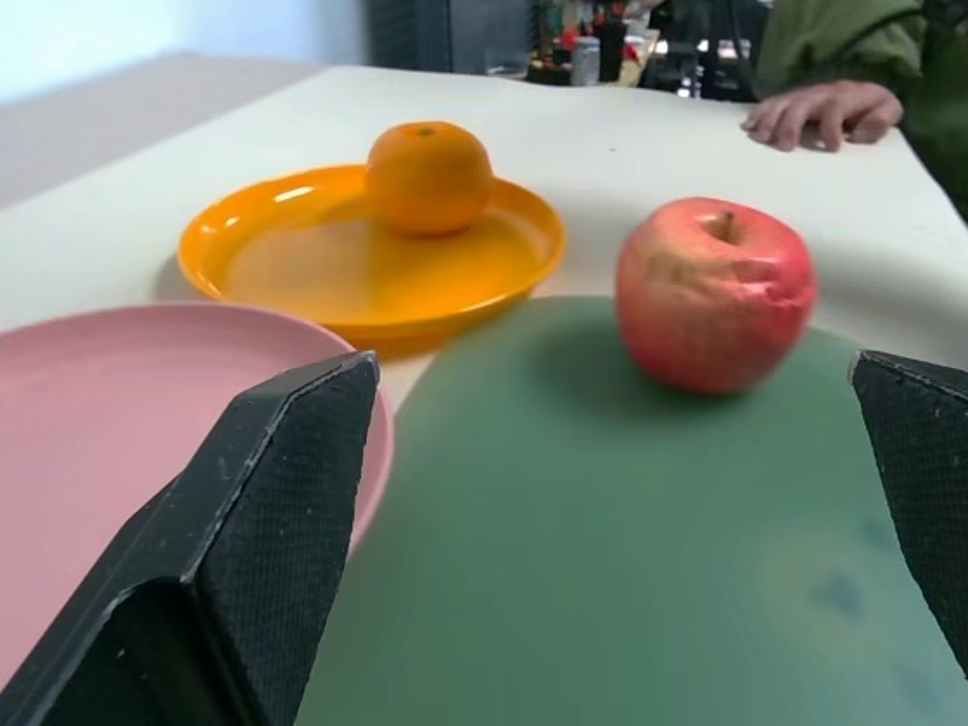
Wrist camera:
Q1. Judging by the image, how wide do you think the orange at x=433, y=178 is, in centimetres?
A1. 7.2 centimetres

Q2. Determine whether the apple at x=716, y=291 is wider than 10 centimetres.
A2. no

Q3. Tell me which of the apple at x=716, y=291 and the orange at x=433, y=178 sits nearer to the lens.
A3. the apple

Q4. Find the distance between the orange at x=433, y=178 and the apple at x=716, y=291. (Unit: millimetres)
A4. 192 millimetres

